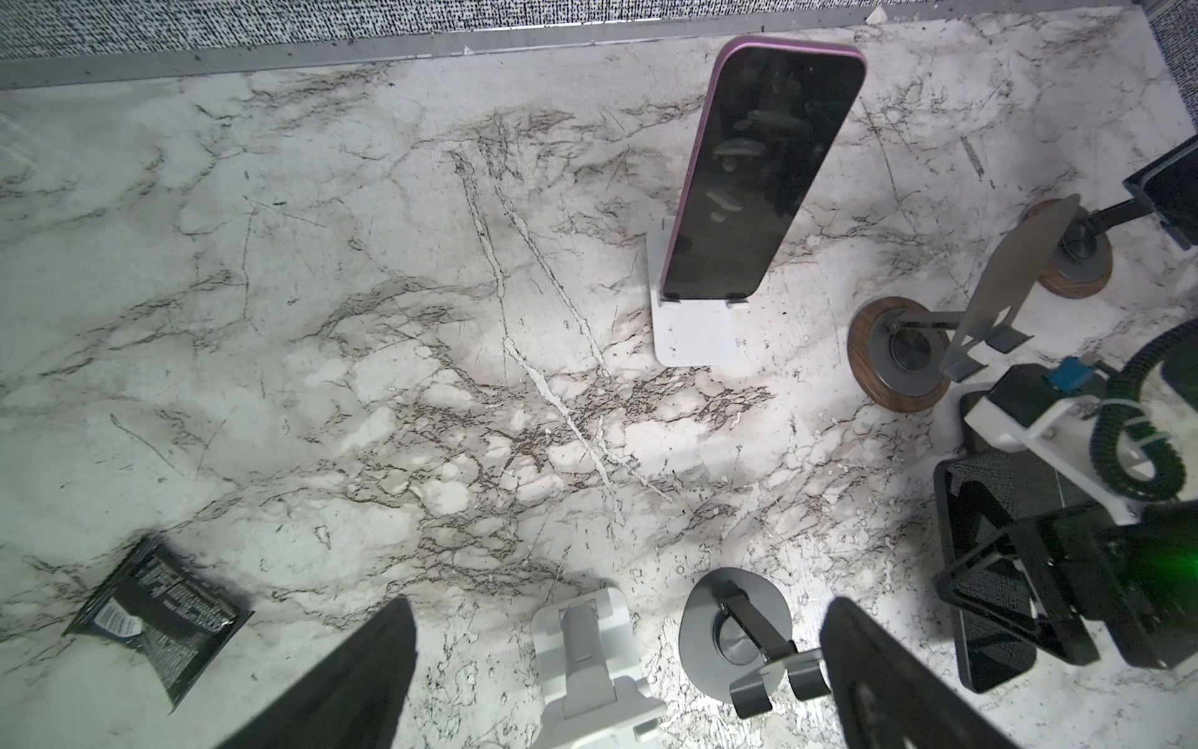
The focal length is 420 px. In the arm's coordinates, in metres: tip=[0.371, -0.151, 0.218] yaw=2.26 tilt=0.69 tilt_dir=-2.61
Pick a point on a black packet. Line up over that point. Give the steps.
Black packet: pixel (151, 610)
Where the gripper would land: (572, 526)
Error right in the image ≈ -0.244 m
Error up in the image ≈ -0.038 m
Image right, in the arm's axes = (cos(yaw), sin(yaw)) = (cos(2.26), sin(2.26)) = (-0.636, 0.772)
Image up, in the arm's axes = (-sin(yaw), cos(yaw)) = (-0.772, -0.636)
Move = error right · image right + error up · image up = -0.244 · (-0.636, 0.772) + (-0.038) · (-0.772, -0.636) = (0.185, -0.164) m
Goal = tip + move = (0.371, -0.151) + (0.185, -0.164) = (0.556, -0.315) m
Length of the move = √(0.185² + (-0.164)²) = 0.247 m
Lined up before the move (within 0.02 m)? 0.247 ≥ 0.02, so no
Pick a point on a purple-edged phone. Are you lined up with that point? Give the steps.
Purple-edged phone: pixel (784, 87)
Where the gripper would land: (572, 526)
Error right in the image ≈ 0.084 m
Error up in the image ≈ 0.194 m
Image right, in the arm's axes = (cos(yaw), sin(yaw)) = (cos(2.26), sin(2.26)) = (-0.636, 0.772)
Image up, in the arm's axes = (-sin(yaw), cos(yaw)) = (-0.772, -0.636)
Move = error right · image right + error up · image up = 0.084 · (-0.636, 0.772) + 0.194 · (-0.772, -0.636) = (-0.203, -0.059) m
Goal = tip + move = (0.371, -0.151) + (-0.203, -0.059) = (0.168, -0.210) m
Length of the move = √((-0.203)² + (-0.059)²) = 0.211 m
Lined up (within 0.02 m)? 0.211 ≥ 0.02, so no
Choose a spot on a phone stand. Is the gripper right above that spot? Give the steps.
Phone stand: pixel (692, 323)
Where the gripper would land: (572, 526)
Error right in the image ≈ 0.091 m
Error up in the image ≈ 0.144 m
Image right, in the arm's axes = (cos(yaw), sin(yaw)) = (cos(2.26), sin(2.26)) = (-0.636, 0.772)
Image up, in the arm's axes = (-sin(yaw), cos(yaw)) = (-0.772, -0.636)
Move = error right · image right + error up · image up = 0.091 · (-0.636, 0.772) + 0.144 · (-0.772, -0.636) = (-0.169, -0.021) m
Goal = tip + move = (0.371, -0.151) + (-0.169, -0.021) = (0.202, -0.172) m
Length of the move = √((-0.169)² + (-0.021)²) = 0.170 m
Lined up (within 0.02 m)? 0.170 ≥ 0.02, so no
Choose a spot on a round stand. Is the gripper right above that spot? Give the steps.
Round stand: pixel (896, 362)
Where the gripper would land: (572, 526)
Error right in the image ≈ 0.261 m
Error up in the image ≈ 0.119 m
Image right, in the arm's axes = (cos(yaw), sin(yaw)) = (cos(2.26), sin(2.26)) = (-0.636, 0.772)
Image up, in the arm's axes = (-sin(yaw), cos(yaw)) = (-0.772, -0.636)
Move = error right · image right + error up · image up = 0.261 · (-0.636, 0.772) + 0.119 · (-0.772, -0.636) = (-0.258, 0.126) m
Goal = tip + move = (0.371, -0.151) + (-0.258, 0.126) = (0.113, -0.025) m
Length of the move = √((-0.258)² + 0.126²) = 0.287 m
Lined up (within 0.02 m)? 0.287 ≥ 0.02, so no
